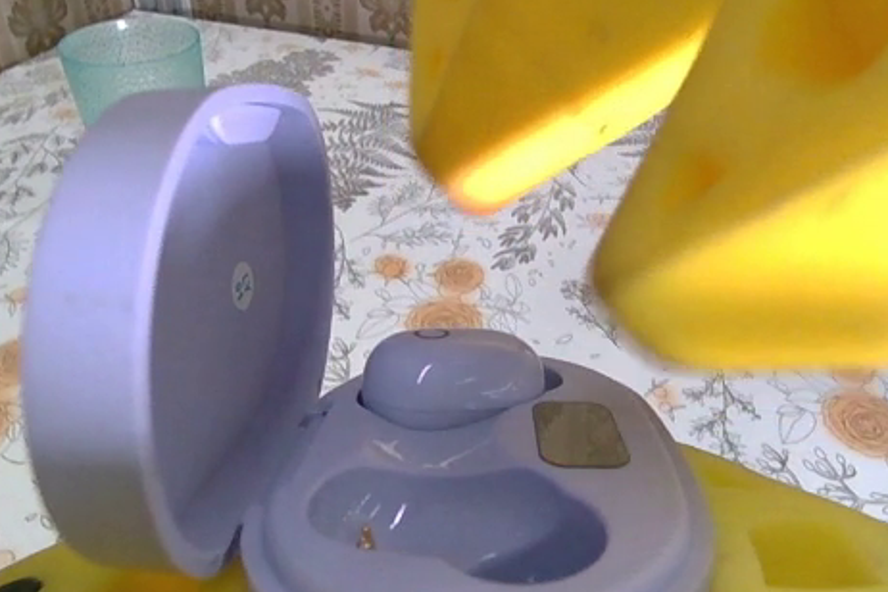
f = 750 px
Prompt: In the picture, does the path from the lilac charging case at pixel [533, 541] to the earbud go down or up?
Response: up

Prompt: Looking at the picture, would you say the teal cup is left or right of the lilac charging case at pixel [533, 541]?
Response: left

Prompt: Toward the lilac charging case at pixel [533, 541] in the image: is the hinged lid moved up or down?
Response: down

